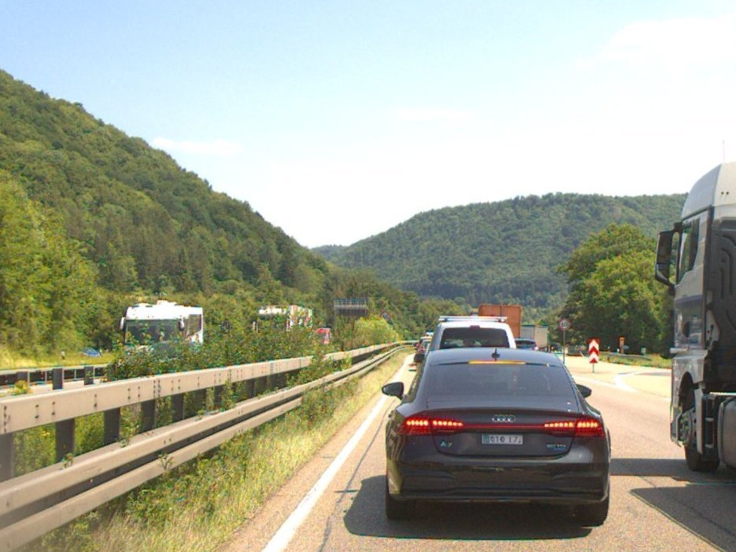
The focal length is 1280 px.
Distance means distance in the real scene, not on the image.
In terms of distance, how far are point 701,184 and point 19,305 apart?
68382 millimetres

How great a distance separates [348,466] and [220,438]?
2993 millimetres

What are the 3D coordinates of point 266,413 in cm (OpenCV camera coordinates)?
(-130, 170, 1668)

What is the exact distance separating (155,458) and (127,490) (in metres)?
1.27

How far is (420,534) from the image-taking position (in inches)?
397

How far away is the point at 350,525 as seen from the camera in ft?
34.4

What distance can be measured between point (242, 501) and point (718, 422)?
5.74m

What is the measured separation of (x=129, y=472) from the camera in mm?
9248

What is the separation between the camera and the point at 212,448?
40.6 ft

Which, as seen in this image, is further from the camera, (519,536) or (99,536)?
(519,536)

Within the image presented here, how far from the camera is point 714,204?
1487cm

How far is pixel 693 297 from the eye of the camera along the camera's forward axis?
15.5 meters

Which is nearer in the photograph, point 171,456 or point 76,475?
point 76,475

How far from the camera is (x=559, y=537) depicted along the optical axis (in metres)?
9.84

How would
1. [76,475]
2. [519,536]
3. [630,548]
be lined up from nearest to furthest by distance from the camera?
[76,475] < [630,548] < [519,536]

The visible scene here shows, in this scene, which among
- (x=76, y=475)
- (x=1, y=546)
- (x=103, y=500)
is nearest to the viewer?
(x=1, y=546)

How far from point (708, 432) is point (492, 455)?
558 centimetres

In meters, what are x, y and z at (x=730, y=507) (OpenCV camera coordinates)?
(3.39, 2.06, 11.72)

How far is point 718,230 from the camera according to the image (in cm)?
1445

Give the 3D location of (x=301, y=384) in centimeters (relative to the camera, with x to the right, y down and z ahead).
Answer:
(-116, 182, 2257)

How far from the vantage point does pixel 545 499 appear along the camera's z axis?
9435 mm

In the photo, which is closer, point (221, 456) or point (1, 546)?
point (1, 546)

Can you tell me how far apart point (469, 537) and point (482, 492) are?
1.63 feet
